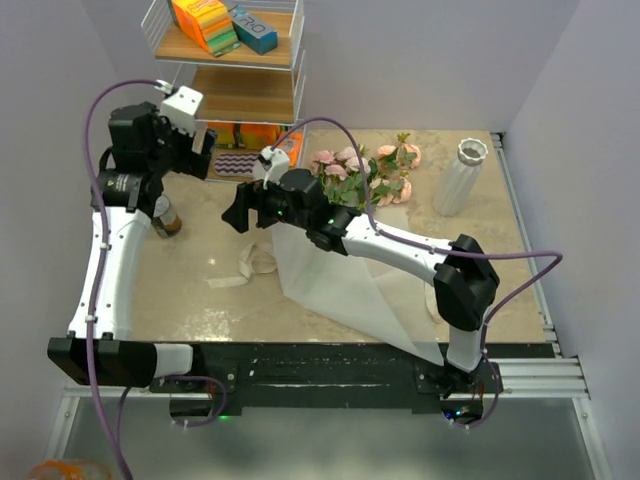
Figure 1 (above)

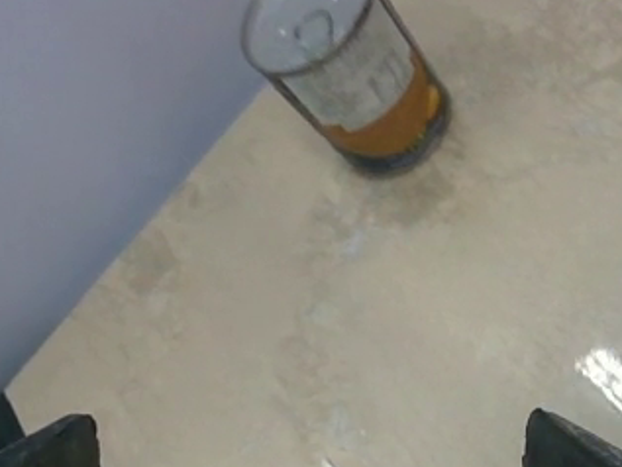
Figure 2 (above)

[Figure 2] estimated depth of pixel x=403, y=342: 41.1 centimetres
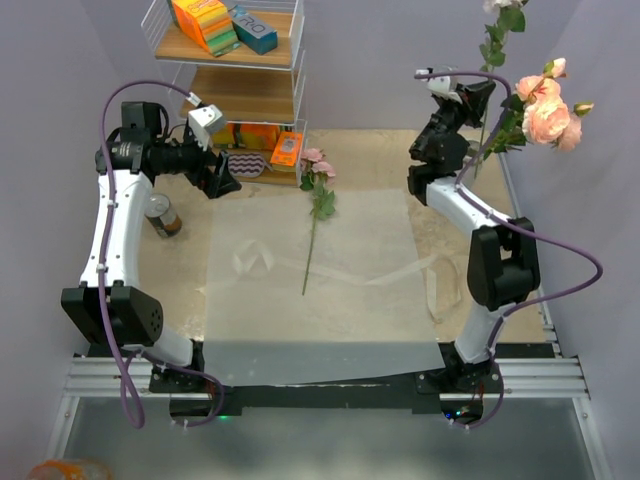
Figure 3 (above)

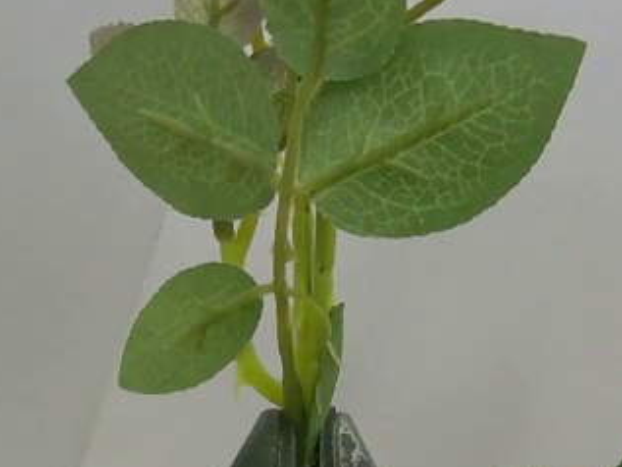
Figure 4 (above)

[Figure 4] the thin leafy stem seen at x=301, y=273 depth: 12.8 centimetres
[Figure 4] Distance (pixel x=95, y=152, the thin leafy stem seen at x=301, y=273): 37.6 centimetres
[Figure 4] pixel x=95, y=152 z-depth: 47.7 centimetres
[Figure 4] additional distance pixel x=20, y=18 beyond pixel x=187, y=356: 27.7 centimetres
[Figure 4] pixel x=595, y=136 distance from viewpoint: 42.7 centimetres
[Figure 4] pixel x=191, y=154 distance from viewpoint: 12.6 centimetres
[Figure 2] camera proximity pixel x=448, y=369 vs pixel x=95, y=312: pixel x=448, y=369
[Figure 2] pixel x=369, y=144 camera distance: 43.3 centimetres
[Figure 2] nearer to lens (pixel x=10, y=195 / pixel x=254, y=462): pixel x=254, y=462
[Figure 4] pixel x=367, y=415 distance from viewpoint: 46.2 centimetres
